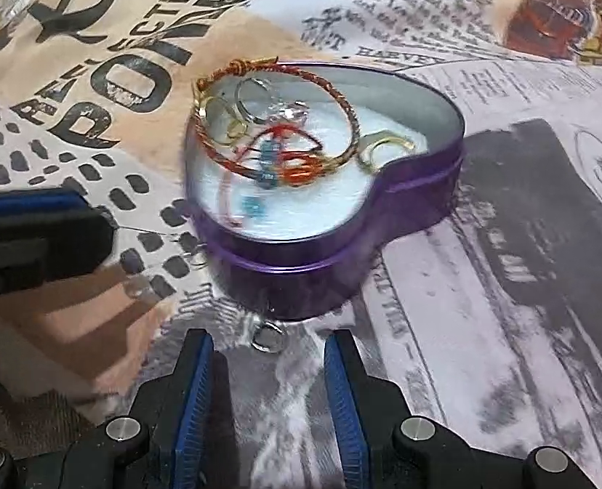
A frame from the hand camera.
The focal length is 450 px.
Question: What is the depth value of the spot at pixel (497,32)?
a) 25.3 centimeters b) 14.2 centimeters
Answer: a

